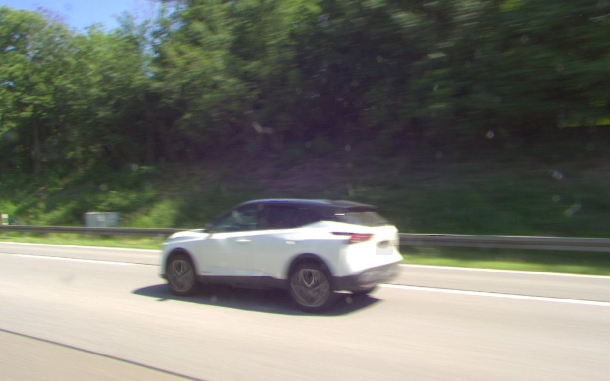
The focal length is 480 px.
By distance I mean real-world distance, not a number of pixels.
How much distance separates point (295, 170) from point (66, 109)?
74.9ft

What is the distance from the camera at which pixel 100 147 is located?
3870 centimetres

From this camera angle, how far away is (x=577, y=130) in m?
19.5

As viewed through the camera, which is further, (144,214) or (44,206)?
(44,206)

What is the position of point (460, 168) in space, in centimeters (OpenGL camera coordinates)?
(624, 86, -1936)

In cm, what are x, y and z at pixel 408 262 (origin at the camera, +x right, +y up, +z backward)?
(136, -91, -628)

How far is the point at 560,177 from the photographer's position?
1718 centimetres

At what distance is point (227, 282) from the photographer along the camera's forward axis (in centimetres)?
777

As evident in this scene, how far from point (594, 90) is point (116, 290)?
1722 cm

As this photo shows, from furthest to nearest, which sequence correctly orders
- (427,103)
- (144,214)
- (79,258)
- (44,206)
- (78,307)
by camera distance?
(44,206)
(144,214)
(427,103)
(79,258)
(78,307)

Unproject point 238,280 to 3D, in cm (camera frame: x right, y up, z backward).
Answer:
(-106, -138, -765)

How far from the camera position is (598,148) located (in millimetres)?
17502

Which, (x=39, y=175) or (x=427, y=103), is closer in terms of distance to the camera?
(x=427, y=103)

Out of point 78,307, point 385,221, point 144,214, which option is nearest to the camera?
point 385,221

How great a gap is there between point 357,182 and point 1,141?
39731mm

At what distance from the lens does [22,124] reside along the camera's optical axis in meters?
46.3

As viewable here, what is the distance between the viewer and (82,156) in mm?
35904

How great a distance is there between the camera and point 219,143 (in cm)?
3453

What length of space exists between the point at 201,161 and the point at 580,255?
23.6 meters

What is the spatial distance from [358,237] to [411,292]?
3.26 feet

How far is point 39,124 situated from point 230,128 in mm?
21501

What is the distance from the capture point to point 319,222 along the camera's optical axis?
6979 mm

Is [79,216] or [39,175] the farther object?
[39,175]
